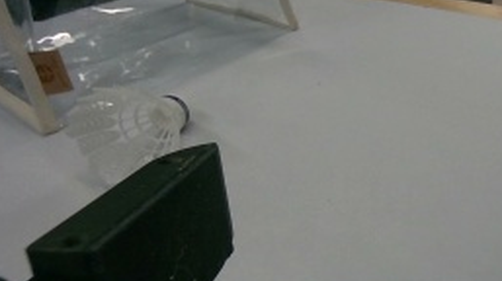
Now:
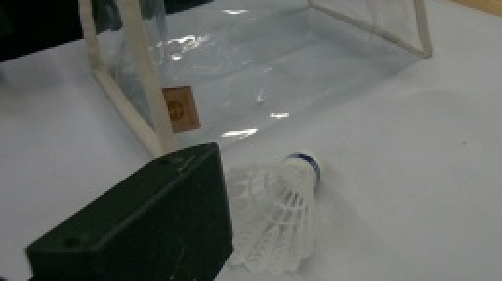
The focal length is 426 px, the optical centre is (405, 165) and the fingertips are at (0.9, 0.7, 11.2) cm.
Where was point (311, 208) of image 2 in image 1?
[181, 138]
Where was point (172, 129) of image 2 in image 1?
[45, 93]
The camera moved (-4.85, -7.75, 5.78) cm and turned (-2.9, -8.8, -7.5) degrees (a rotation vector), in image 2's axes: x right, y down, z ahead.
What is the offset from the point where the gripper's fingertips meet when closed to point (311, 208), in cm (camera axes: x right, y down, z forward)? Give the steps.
Same point in image 1: (181, 138)
Lens distortion: small
Corrected for the turn = (181, 138) rotated by (2.9, 8.8, 7.5) degrees = (264, 95)
Disparity in y = 95 − 208 = -113 px
Pixels from centre = 95 − 165 = -70 px
Depth = (focal length × move down − pixels from centre × move ahead) / disparity = (426 × (-7.75) − (-70) × 5.78) / (-113) = (-3301.5 − (-404.6)) / (-113) = -2896.9 / (-113) = 25.6 cm
Right of the camera = (x − centre x) × depth / focal length = (311 − 405) × 25.6 / 426 = -5.6 cm
Down from the camera = (y − centre y) × depth / focal length = (208 − 165) × 25.6 / 426 = 2.6 cm
From the fingertips = (right, down, depth) − fingertips = (-5.6, 2.6, 25.6) − (0.9, 0.7, 11.2) = (-6.5, 1.9, 14.4) cm
Between the fingers? no
